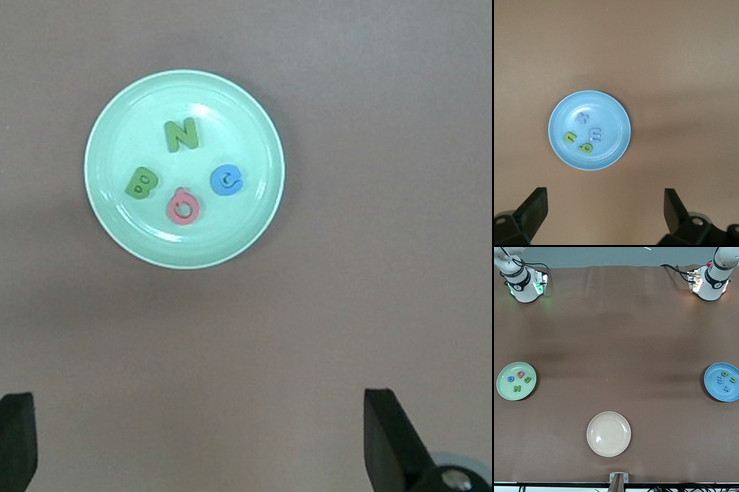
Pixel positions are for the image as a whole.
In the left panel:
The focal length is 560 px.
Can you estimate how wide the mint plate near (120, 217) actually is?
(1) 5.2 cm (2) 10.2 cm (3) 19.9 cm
3
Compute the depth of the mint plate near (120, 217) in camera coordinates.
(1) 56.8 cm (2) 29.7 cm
1
